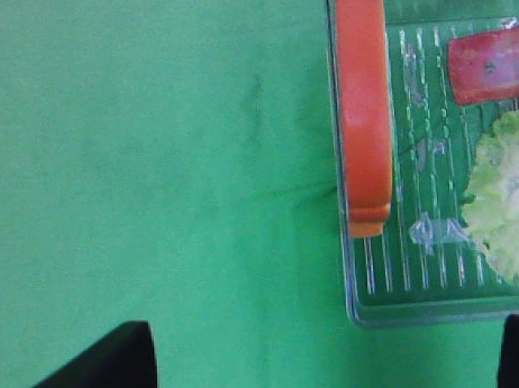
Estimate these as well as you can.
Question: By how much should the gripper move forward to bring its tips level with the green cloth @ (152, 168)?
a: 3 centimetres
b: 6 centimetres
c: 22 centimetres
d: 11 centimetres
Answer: c

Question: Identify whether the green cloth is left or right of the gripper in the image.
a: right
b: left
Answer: b

